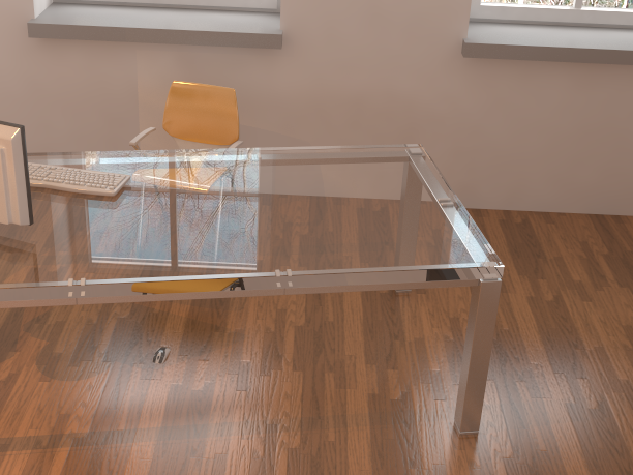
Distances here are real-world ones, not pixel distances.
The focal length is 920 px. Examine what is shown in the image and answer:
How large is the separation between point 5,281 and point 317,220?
114 centimetres

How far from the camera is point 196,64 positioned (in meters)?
4.90

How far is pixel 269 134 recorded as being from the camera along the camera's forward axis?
509 cm

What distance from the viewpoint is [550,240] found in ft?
16.4

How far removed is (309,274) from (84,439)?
1101 mm

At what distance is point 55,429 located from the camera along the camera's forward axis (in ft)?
11.5

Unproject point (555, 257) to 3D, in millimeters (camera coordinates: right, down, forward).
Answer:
(1254, 100, 4839)

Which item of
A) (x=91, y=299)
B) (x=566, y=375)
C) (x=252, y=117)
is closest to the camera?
(x=91, y=299)

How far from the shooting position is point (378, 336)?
413cm

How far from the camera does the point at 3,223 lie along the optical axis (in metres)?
3.21

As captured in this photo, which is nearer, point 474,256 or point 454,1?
point 474,256

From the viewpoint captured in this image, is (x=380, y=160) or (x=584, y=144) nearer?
(x=380, y=160)

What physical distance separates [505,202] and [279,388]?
6.90ft

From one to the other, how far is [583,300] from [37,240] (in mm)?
2609

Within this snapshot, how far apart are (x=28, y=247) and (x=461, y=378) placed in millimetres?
1662

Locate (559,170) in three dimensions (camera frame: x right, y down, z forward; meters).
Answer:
(1.37, -0.38, 5.17)

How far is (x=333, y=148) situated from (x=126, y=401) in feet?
4.57

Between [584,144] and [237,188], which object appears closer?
[237,188]

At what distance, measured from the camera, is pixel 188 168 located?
151 inches

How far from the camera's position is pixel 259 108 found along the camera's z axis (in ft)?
16.4

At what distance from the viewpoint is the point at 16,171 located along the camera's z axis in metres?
3.11

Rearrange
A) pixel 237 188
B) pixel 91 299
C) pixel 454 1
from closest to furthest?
pixel 91 299 < pixel 237 188 < pixel 454 1

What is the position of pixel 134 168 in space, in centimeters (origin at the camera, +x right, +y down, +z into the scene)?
(-76, -29, 380)
